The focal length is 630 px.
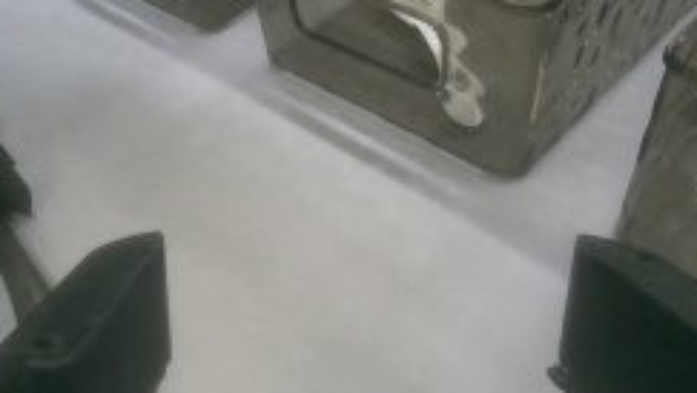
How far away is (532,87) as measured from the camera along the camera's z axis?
22.1cm

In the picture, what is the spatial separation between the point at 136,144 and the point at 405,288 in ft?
0.497

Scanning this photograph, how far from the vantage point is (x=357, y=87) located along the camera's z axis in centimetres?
28.3

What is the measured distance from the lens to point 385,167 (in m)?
0.268

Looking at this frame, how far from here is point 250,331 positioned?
217 mm

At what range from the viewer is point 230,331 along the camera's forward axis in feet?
0.715

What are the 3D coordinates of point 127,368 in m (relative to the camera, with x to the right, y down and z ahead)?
(-0.028, 0.022, 0.076)

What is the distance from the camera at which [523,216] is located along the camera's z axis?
0.794ft

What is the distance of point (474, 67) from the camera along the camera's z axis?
0.227 m

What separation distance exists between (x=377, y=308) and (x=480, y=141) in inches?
3.12

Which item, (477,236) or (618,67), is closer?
(477,236)

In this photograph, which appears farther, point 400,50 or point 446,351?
point 400,50

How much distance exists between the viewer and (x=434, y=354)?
205mm

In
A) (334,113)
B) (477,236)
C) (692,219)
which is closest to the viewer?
(692,219)

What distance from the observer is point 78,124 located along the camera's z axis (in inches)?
12.19

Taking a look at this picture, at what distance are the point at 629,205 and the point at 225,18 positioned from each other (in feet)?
0.785

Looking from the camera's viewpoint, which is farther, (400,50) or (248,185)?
(400,50)

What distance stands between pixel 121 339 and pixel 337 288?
0.155m

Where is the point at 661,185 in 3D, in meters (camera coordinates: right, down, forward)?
(0.096, -0.003, 0.199)

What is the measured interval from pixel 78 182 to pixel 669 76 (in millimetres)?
236

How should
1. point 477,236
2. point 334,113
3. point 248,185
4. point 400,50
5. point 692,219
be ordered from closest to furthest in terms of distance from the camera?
point 692,219 → point 477,236 → point 248,185 → point 334,113 → point 400,50

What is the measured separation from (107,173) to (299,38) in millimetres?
109

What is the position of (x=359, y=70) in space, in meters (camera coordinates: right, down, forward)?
(0.005, -0.054, 0.275)
